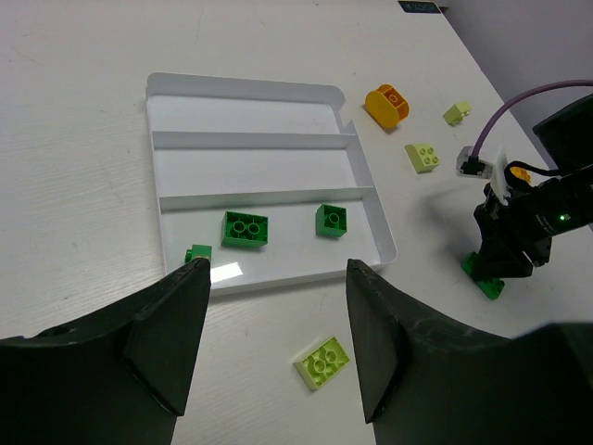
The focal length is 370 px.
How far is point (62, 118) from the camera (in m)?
0.398
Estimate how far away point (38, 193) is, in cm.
35.9
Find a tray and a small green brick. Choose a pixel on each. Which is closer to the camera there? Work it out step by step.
Tray: at (258, 147), depth ≈ 46.7 cm
Small green brick: at (422, 157), depth ≈ 54.2 cm
Depths: 46.7 < 54.2
Closer: tray
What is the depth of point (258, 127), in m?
0.480
